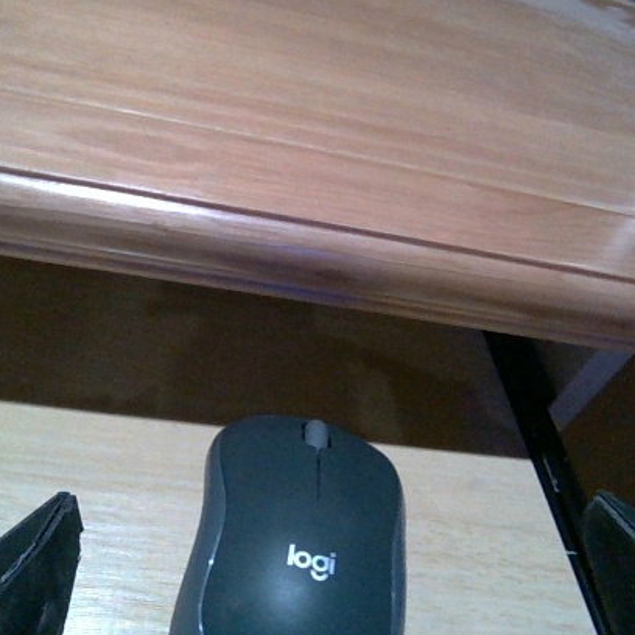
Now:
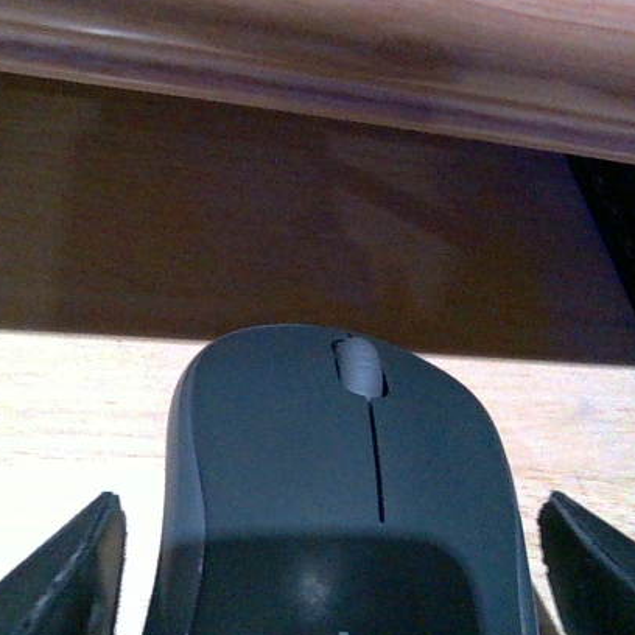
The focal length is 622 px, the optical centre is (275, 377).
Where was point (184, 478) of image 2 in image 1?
[215, 481]
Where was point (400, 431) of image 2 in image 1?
[334, 464]
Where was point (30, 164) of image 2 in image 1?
[124, 319]
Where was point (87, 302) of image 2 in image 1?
[157, 401]
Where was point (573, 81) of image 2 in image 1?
[423, 286]
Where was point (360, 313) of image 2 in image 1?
[328, 416]
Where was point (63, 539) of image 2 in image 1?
on the gripper
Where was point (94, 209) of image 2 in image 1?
[162, 347]
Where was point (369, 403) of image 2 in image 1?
[318, 450]
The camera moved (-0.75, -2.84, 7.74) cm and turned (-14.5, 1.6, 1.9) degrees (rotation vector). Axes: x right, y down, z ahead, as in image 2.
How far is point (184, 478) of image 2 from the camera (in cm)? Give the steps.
Same point in image 1: (215, 481)
Lens distortion: small
Without the rotation = (215, 481) rotated by (14.5, -1.6, -1.9) degrees = (199, 325)
Disparity in y = 325 - 478 = -153 px
Pixels from centre = 325 - 377 = -52 px
Depth = (focal length · move down - pixels from centre · move ahead) / disparity = (622 · (-2.84) - (-52) · 7.74) / (-153) = (-1766.48 - (-402.48)) / (-153) = -1364 / (-153) = 8.9 cm
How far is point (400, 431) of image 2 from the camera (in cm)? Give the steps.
Same point in image 1: (334, 464)
Lens distortion: small
Without the rotation = (334, 464) rotated by (14.5, -1.6, -1.9) degrees = (317, 304)
Disparity in y = 304 - 431 = -127 px
Pixels from centre = 304 - 377 = -73 px
Depth = (focal length · move down - pixels from centre · move ahead) / disparity = (622 · (-2.84) - (-73) · 7.74) / (-127) = (-1766.48 - (-565.02)) / (-127) = -1201.46 / (-127) = 9.5 cm
